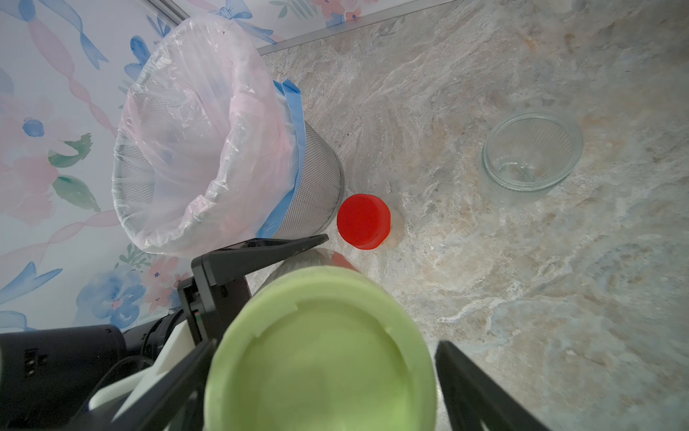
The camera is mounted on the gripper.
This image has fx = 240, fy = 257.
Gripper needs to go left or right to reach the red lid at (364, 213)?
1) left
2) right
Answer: 2)
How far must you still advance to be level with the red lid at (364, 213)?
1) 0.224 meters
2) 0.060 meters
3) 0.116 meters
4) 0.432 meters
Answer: 1)
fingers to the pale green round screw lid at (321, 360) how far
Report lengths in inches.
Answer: 0.6 inches
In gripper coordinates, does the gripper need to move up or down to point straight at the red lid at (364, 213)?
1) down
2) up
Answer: 1)
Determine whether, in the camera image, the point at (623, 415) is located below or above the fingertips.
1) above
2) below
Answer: 2)
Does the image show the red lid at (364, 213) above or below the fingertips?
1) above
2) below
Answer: 1)
